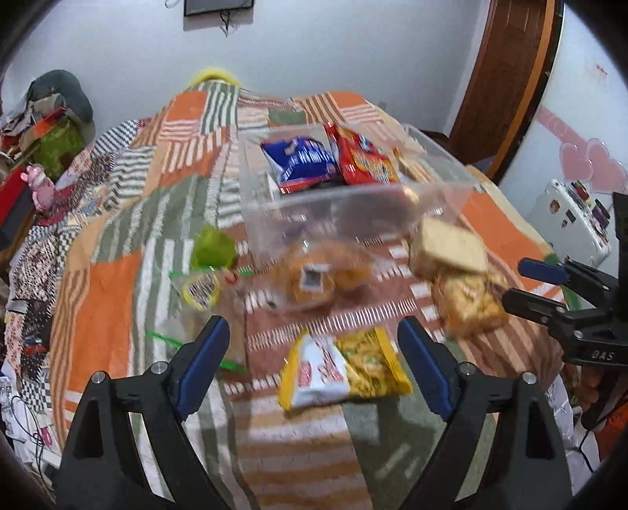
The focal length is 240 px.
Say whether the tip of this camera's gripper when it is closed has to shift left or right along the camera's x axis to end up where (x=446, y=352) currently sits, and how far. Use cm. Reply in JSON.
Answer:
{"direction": "right", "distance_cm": 5.0}

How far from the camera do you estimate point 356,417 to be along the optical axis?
13.7 centimetres

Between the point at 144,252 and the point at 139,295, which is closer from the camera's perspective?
the point at 139,295

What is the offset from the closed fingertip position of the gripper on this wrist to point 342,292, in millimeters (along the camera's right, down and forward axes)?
(23, -2, 74)

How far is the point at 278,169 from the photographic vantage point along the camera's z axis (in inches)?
9.91

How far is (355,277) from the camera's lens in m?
0.179

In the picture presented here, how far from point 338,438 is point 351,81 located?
1878 mm

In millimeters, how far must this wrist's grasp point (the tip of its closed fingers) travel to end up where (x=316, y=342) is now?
36

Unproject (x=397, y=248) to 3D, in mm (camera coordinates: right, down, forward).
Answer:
(86, -6, 243)

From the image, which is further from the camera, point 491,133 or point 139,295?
point 491,133

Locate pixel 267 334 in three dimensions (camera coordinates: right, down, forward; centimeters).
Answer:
(-3.9, 6.5, 18.6)

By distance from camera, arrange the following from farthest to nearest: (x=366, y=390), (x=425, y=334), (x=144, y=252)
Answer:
(x=144, y=252) > (x=366, y=390) > (x=425, y=334)

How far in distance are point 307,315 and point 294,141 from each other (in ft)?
0.595

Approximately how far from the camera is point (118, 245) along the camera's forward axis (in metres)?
0.251

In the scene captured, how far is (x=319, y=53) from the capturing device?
1.166 meters

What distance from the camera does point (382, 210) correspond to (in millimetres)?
218

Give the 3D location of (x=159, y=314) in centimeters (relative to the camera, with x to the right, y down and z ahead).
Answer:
(-14.9, 5.8, 19.1)

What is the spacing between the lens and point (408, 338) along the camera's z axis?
3.79 inches

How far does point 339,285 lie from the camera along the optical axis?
0.572ft

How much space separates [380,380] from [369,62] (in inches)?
74.05

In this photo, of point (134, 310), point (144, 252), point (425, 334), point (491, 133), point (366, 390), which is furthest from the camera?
point (491, 133)

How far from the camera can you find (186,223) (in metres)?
0.268

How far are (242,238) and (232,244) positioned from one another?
0.117ft

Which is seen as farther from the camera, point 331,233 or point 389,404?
point 331,233

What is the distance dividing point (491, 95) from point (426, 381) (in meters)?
2.314

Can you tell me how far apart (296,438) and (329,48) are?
179.0 cm

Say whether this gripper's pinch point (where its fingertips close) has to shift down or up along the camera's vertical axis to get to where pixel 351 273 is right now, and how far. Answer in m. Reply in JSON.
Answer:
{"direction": "up", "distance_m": 0.020}
